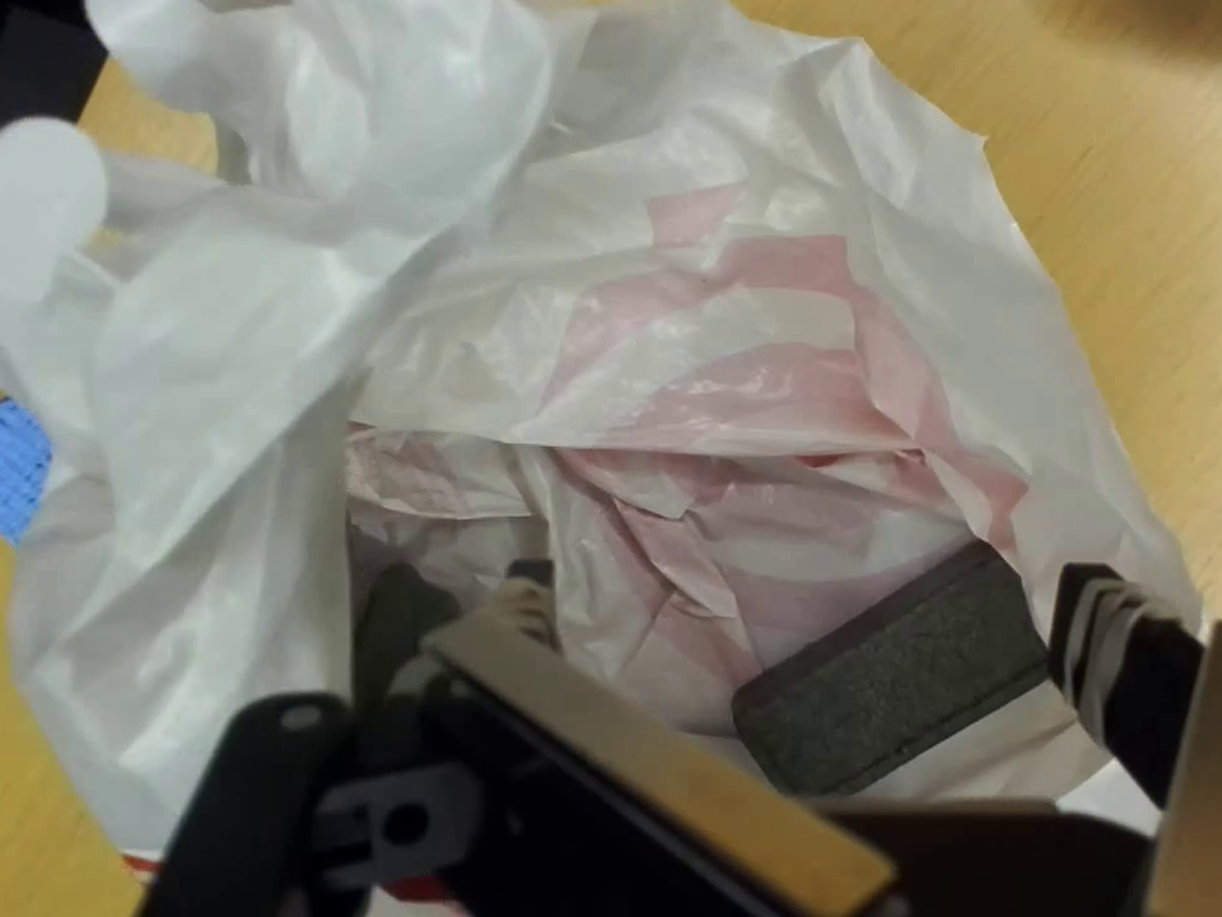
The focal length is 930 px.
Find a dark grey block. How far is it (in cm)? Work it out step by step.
Position in the image: (936, 657)
Endpoints: (854, 617), (933, 744)
Size in pixels = sqrt((933 - 854)^2 + (744 - 617)^2) = 150 px
Real size ≈ 5.8 cm
Depth = focal length * real size / size in pixels = 930 * 5.8 / 150 = 36.0 cm
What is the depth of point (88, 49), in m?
0.34
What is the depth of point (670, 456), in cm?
36.4
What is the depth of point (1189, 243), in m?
0.34
